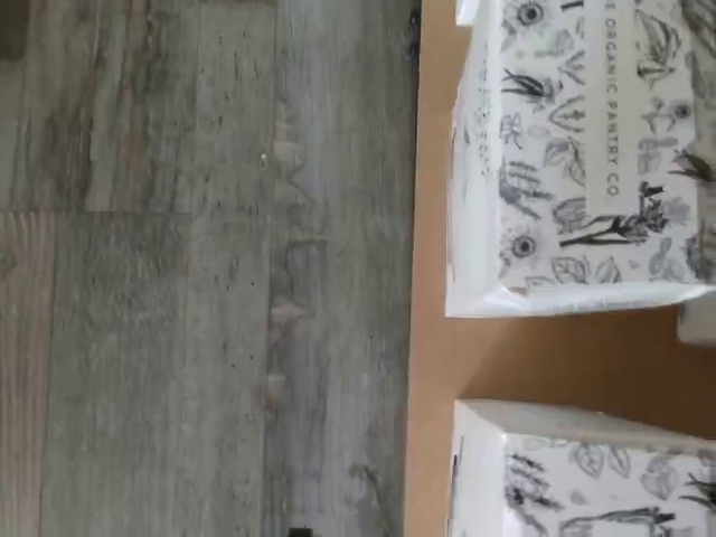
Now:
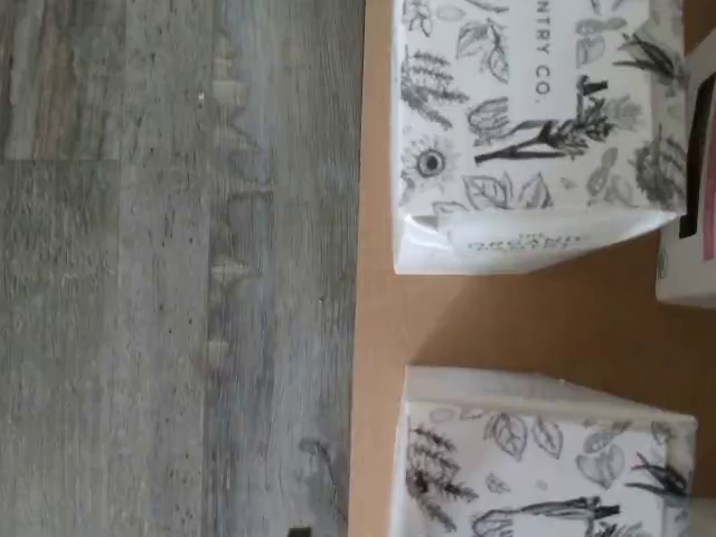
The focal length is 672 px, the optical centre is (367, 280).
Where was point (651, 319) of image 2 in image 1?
[673, 360]
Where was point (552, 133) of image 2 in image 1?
[620, 225]
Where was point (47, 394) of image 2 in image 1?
[120, 423]
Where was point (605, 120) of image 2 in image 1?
[662, 216]
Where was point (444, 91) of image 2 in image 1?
[534, 191]
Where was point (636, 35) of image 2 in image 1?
[684, 150]
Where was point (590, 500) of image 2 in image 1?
[651, 509]
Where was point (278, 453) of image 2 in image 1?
[330, 479]
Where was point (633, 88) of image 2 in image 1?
[683, 192]
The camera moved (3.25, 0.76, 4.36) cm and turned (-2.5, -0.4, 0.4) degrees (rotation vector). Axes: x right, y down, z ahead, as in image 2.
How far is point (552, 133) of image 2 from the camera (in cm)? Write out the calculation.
Same point in image 1: (620, 225)
Lens distortion: small
Without the rotation = (620, 225) rotated by (2.5, 0.4, -0.4) degrees = (626, 193)
Disparity in x = 626 - 552 = 74 px
Pixels from centre = 626 - 367 = 259 px
Depth = (focal length × move right - pixels from centre × move ahead) / disparity = (672 × 3.25 - 259 × 4.36) / 74 = (2184 - 1129.24) / 74 = 1054.76 / 74 = 14.3 cm
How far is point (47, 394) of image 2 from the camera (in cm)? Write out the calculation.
Same point in image 1: (120, 423)
Lens distortion: small
Without the rotation = (120, 423) rotated by (2.5, 0.4, -0.4) degrees = (128, 394)
Disparity in x = 128 - 47 = 81 px
Pixels from centre = 128 - 367 = -239 px
Depth = (focal length × move right - pixels from centre × move ahead) / disparity = (672 × 3.25 - (-239) × 4.36) / 81 = (2184 - (-1042.04)) / 81 = 3226.04 / 81 = 39.8 cm
